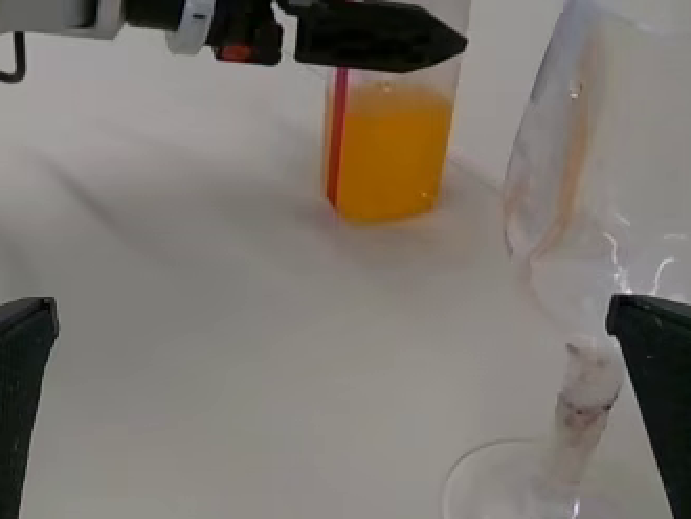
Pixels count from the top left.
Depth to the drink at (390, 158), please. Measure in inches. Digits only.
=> 15.0
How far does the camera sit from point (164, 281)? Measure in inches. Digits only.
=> 13.6
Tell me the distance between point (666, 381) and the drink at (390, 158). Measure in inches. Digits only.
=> 11.4
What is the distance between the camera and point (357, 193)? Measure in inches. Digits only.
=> 15.5
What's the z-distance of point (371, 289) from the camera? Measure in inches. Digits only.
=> 14.0
